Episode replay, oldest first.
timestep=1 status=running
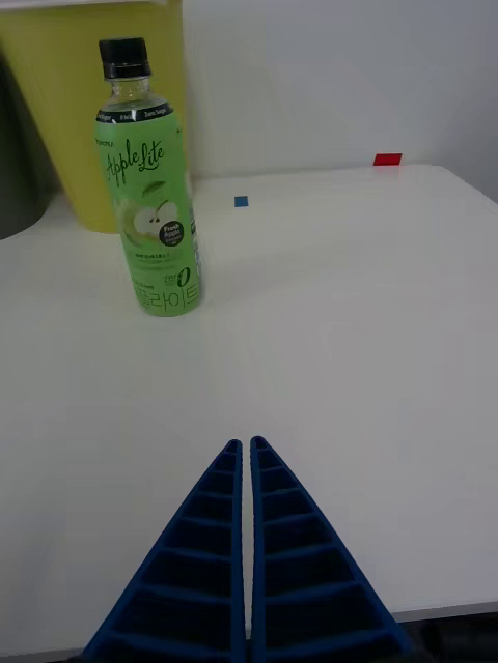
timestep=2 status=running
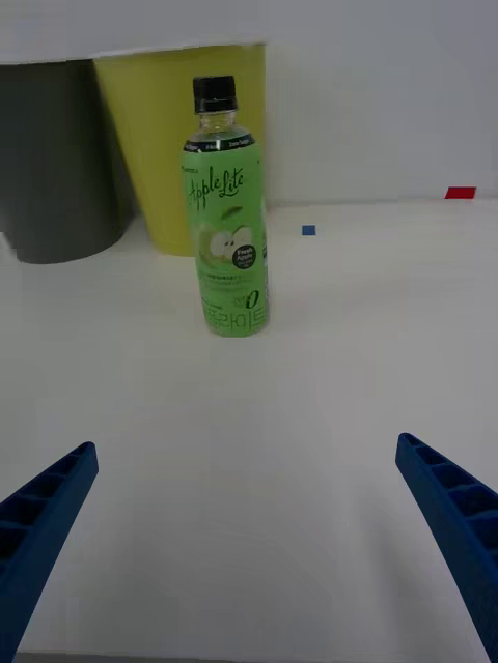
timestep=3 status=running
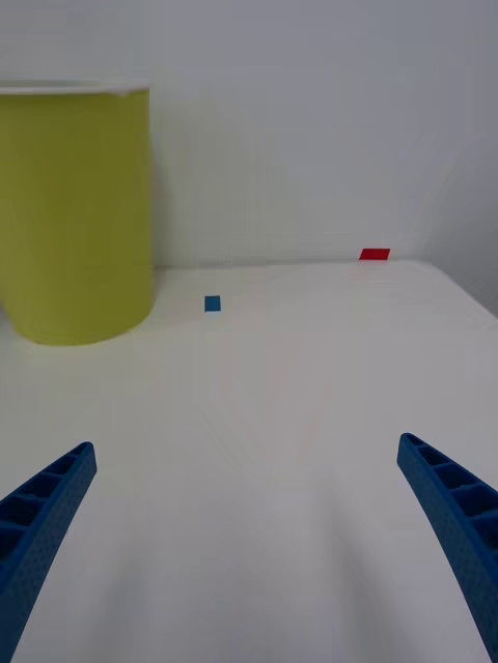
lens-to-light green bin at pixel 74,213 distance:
34 cm
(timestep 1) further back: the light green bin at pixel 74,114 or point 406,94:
point 406,94
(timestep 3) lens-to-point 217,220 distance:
55 cm
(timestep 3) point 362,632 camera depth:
21 cm
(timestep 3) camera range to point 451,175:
54 cm
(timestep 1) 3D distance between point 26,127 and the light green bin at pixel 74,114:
15 cm
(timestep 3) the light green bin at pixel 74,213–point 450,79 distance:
46 cm
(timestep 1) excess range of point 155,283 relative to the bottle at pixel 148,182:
5 cm
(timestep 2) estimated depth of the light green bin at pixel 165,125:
43 cm
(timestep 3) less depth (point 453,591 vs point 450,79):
point 453,591
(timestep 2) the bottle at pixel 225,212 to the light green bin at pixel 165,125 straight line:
20 cm
